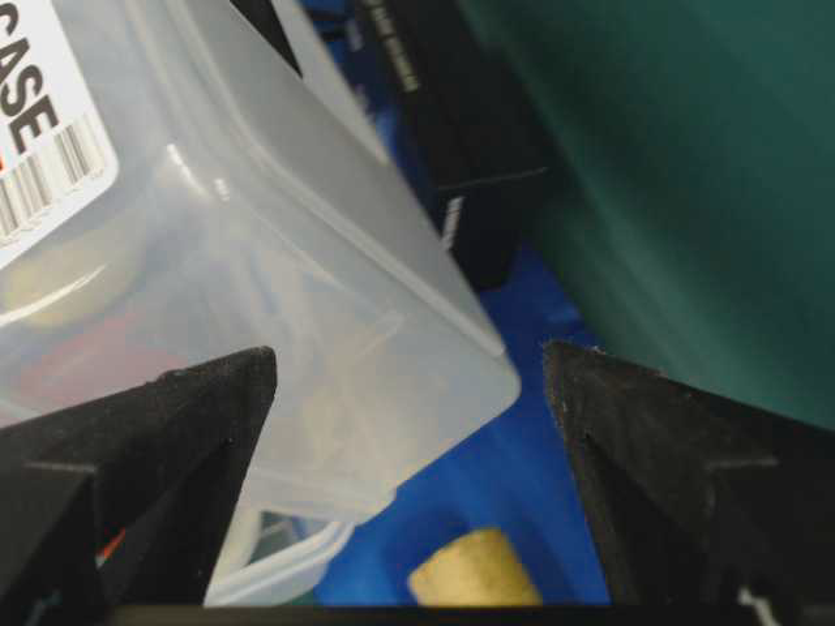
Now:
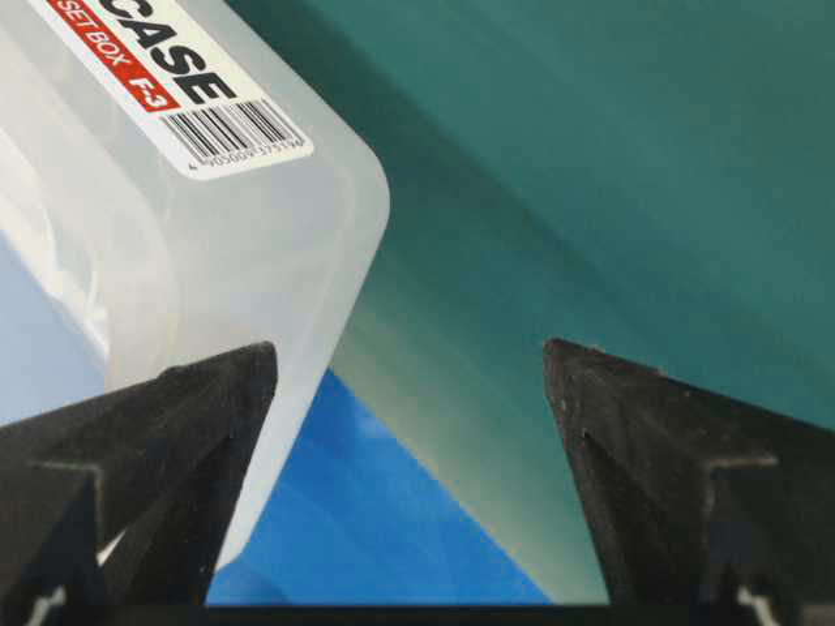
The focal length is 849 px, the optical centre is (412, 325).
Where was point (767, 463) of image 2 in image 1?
on the gripper
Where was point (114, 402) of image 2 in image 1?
on the gripper
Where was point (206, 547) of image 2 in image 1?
on the gripper
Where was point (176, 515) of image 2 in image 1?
on the gripper
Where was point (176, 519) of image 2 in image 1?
on the gripper
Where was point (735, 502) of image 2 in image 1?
on the gripper
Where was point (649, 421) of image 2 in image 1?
on the gripper
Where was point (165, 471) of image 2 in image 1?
on the gripper
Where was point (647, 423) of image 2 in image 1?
on the gripper
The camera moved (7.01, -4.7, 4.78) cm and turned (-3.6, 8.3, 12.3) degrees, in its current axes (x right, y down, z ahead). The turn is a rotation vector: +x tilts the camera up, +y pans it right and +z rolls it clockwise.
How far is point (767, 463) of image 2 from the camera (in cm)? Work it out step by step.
Match in image 1: it moves with the camera, so can't triangulate
Estimated depth ≈ 8.8 cm
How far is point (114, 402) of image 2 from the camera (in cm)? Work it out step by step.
Match in image 1: it moves with the camera, so can't triangulate
Estimated depth ≈ 11.2 cm
